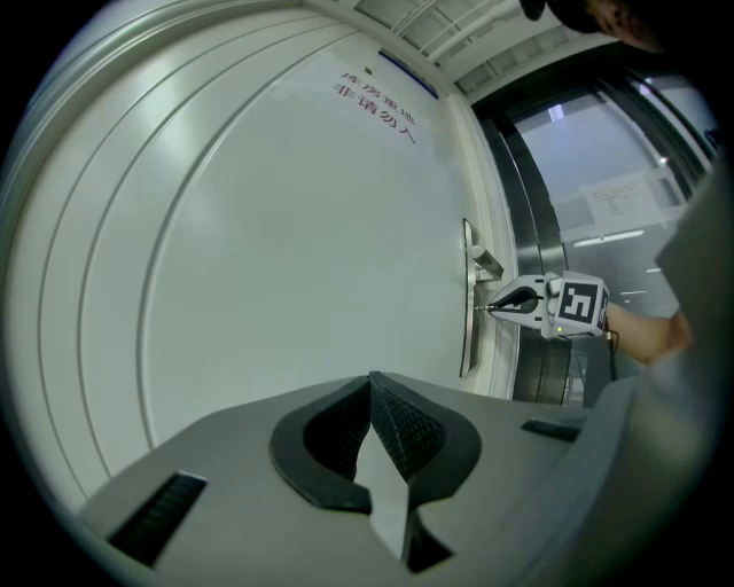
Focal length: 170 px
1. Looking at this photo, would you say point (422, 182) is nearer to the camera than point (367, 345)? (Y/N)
N
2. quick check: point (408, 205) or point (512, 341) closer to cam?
point (408, 205)
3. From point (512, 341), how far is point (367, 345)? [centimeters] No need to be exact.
39
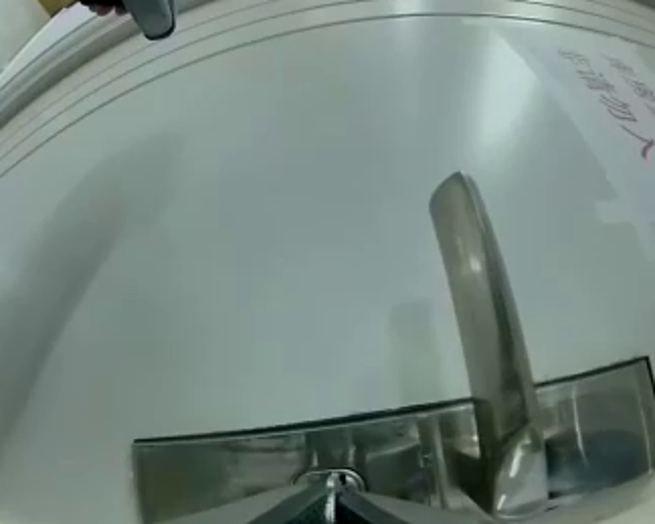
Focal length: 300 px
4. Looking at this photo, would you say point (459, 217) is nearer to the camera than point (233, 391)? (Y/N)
Y
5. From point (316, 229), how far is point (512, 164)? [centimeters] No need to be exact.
16
